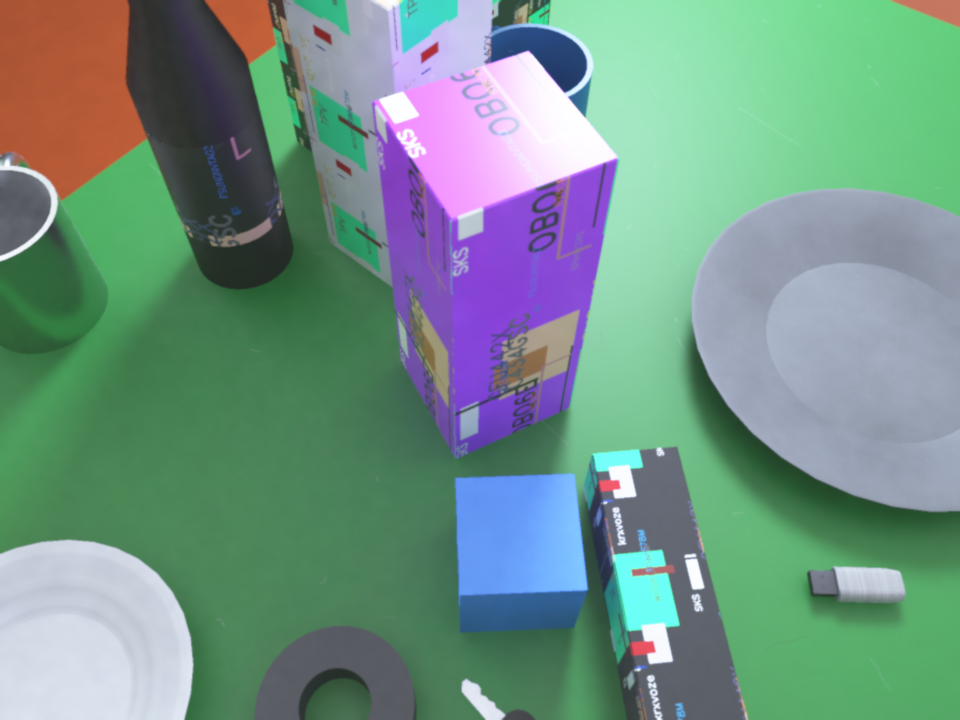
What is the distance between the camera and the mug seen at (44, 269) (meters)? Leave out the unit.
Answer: 0.466
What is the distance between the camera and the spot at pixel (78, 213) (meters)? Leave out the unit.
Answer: 0.569
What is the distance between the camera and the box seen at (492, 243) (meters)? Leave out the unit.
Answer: 0.339
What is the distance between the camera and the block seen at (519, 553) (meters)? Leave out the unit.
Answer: 0.388
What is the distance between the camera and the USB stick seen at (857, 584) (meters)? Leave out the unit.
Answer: 0.429
